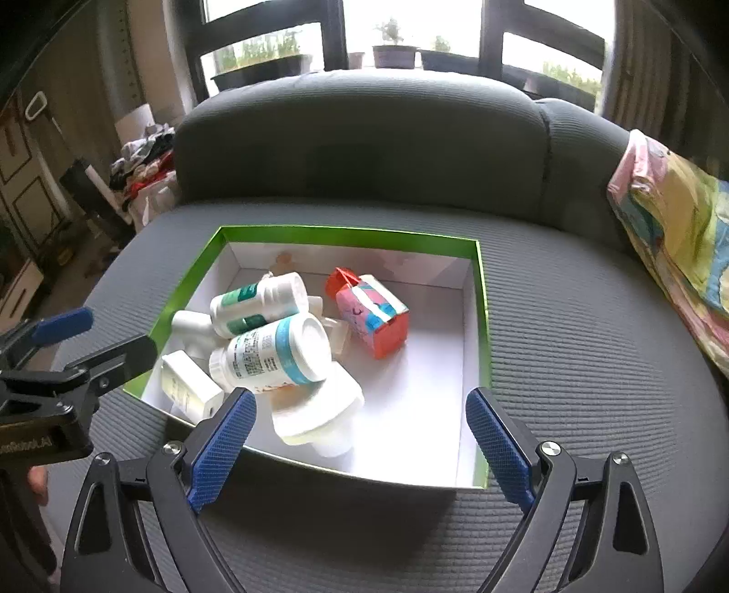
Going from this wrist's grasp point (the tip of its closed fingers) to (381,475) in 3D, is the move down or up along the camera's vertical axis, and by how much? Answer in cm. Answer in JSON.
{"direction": "down", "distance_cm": 8.7}

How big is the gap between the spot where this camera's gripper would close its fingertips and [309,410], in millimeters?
63

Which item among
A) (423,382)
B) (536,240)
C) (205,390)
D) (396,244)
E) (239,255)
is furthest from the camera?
(536,240)

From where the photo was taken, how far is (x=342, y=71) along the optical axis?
0.400 metres

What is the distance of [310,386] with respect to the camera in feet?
0.645

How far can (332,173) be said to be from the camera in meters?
0.444

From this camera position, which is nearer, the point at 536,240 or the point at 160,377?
the point at 160,377

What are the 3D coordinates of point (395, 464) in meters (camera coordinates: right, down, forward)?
(0.025, 0.117, 0.192)

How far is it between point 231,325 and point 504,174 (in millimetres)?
444

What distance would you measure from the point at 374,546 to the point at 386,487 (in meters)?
0.049

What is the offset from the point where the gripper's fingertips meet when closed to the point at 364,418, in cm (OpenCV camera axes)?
(0.0, 5.0, 8.8)

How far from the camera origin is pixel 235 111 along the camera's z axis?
0.404m

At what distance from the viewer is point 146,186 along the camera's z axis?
488 mm

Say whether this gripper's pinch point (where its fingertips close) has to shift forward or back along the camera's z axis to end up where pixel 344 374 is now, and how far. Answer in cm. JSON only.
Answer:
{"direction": "forward", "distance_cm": 7.1}

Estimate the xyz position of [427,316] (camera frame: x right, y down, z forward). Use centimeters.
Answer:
(6.4, 0.5, 27.5)

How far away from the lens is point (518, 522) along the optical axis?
14.8cm

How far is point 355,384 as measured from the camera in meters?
0.185

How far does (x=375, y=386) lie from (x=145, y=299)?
0.341 m

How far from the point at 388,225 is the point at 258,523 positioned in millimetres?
380

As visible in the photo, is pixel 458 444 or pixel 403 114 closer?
pixel 458 444

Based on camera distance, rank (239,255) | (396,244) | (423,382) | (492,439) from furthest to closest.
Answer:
1. (239,255)
2. (396,244)
3. (423,382)
4. (492,439)

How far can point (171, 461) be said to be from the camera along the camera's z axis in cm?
6.1

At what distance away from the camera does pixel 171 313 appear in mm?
224

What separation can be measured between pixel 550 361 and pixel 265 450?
0.908ft

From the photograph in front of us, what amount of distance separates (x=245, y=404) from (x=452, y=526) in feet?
0.572

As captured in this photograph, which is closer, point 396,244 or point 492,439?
point 492,439

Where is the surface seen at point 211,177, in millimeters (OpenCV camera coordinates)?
(-323, -285, 489)
